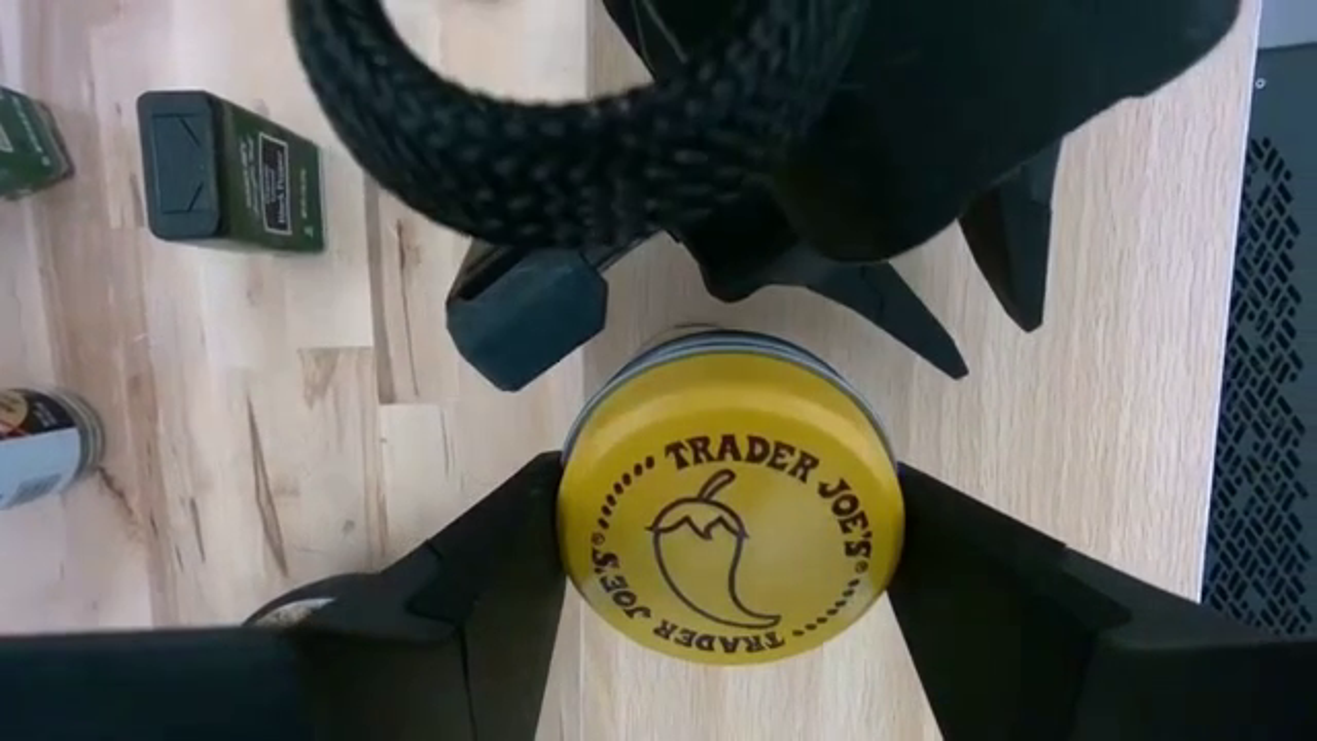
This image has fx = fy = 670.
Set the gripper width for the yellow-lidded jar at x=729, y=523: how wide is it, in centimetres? About 4.6 centimetres, judging by the image.
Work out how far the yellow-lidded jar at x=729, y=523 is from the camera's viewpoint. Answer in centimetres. Approximately 9.0 centimetres.
